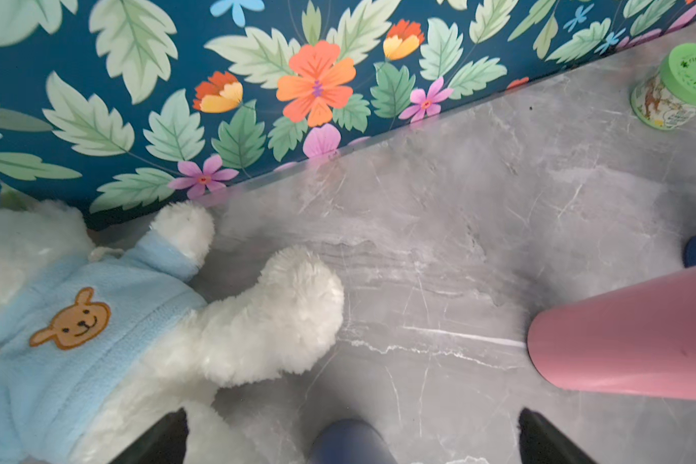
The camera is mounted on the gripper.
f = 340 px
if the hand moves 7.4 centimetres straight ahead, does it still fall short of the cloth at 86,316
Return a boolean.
True

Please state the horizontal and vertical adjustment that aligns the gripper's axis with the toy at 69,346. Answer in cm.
left 16.9; down 5.5

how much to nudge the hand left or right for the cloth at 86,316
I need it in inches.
left 6.6

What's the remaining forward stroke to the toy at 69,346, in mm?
88

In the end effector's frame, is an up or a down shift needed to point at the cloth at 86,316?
down

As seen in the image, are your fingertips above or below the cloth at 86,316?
Below

